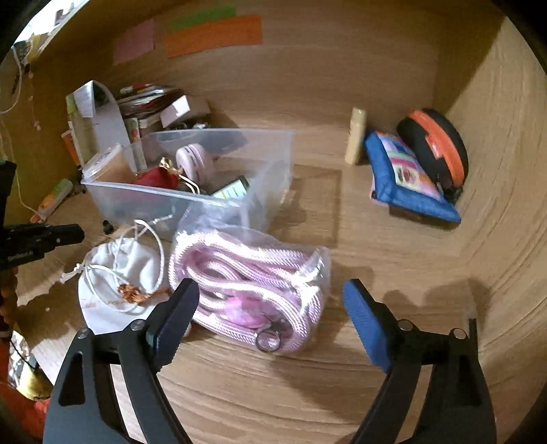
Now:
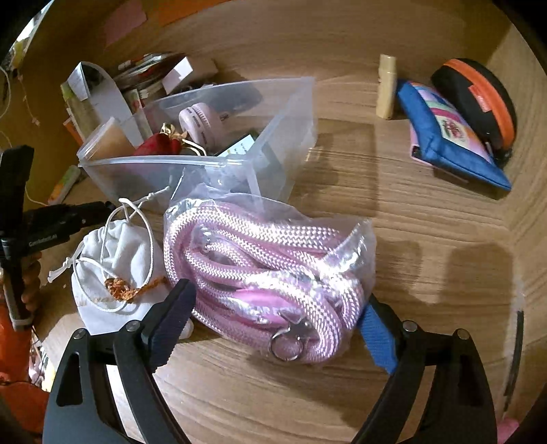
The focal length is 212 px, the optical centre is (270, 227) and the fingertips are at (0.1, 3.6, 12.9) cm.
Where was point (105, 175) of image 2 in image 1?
[106, 196]
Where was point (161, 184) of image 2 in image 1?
[164, 212]
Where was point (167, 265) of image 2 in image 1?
[170, 278]
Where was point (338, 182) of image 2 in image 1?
[307, 220]
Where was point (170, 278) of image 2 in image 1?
[172, 289]
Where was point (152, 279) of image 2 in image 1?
[159, 287]
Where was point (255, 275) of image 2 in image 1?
[244, 284]
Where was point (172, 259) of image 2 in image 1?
[175, 273]
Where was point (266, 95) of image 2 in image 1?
[250, 141]
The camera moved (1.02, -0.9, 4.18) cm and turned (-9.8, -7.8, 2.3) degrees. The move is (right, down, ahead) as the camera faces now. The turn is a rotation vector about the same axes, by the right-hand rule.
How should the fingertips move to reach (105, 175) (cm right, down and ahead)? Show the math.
In image 1: (106, 196)
Lens distortion: too large to triangulate
Estimated depth ≈ 17.1 cm
Right of the camera ≈ -17.6 cm
Down from the camera ≈ -5.5 cm
From the fingertips = (right, down, depth) − fingertips = (-17.6, -5.5, 17.1) − (0.1, 3.6, 12.9) = (-17.7, -9.1, 4.2) cm
If I closed now, would that point be between the fingertips? no
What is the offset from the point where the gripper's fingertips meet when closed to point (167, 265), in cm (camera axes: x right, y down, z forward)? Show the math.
In image 1: (170, 278)
Lens distortion: significant, but it mostly cancels in the depth
Corrected for the turn = (170, 278) rotated by (9.8, 7.8, -2.3) degrees = (207, 242)
Parallax in x = 207 − 167 = 40 px
Pixels from centre = 207 − 270 = -63 px
Depth = (focal length × move right − pixels from centre × move ahead) ÷ parallax = (212 × 1.02 − (-63) × 4.18) ÷ 40 = (216.24 − (-263.34)) ÷ 40 = 479.58 ÷ 40 = 12.0 cm
Right of the camera ≈ -6.4 cm
Down from the camera ≈ 2.4 cm
From the fingertips = (right, down, depth) − fingertips = (-6.4, 2.4, 12.0) − (0.1, 3.6, 12.9) = (-6.5, -1.2, -0.9) cm
If I closed now, would that point be between the fingertips? no
